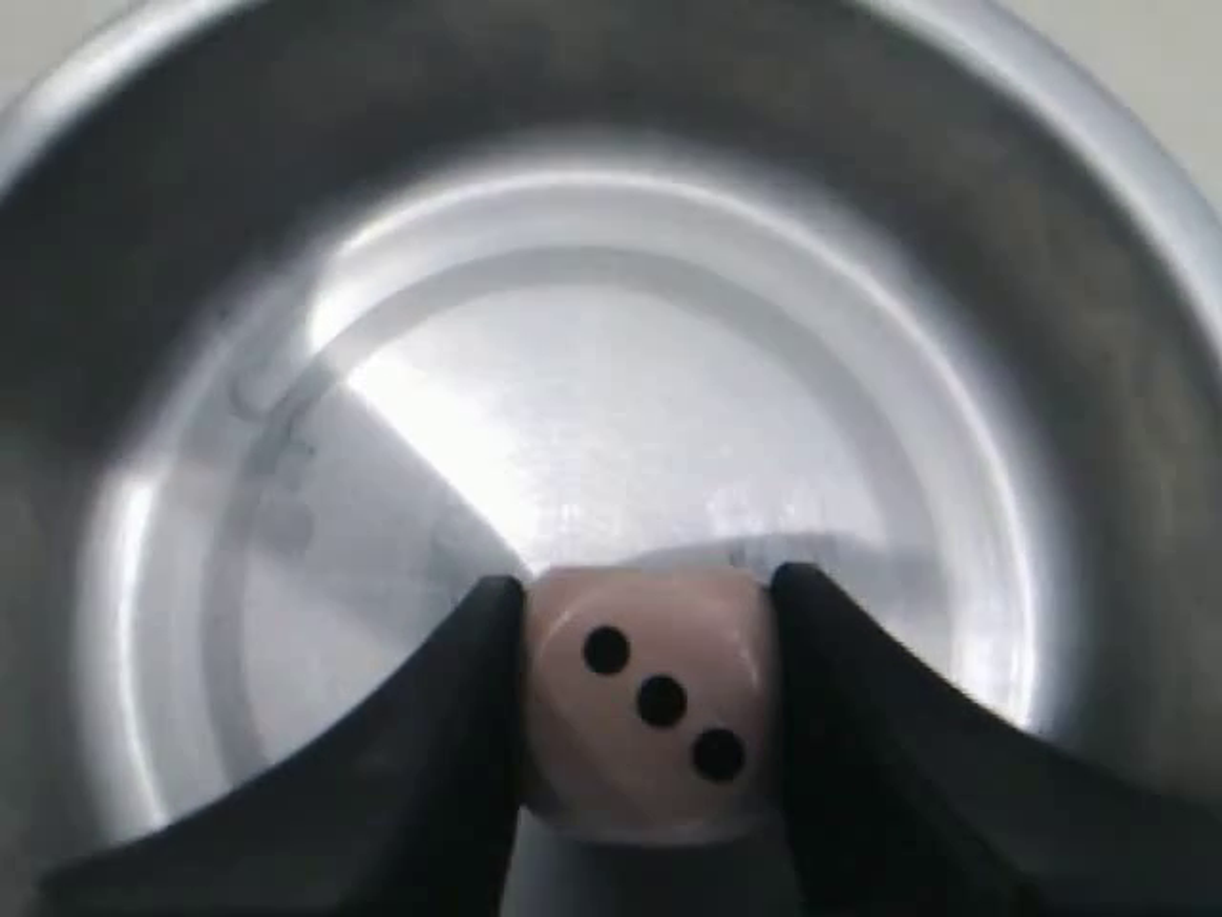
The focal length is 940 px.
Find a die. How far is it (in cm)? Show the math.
Pixel: (652, 663)
Endpoints: (650, 572), (650, 845)
Size in pixels = 845 - 572 = 273 px
Real size: about 3.0 cm
Depth = focal length * real size / size in pixels = 940 * 3.0 / 273 = 10.3 cm
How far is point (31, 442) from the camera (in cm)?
13.9
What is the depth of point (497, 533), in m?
0.150
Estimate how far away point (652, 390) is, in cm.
15.1
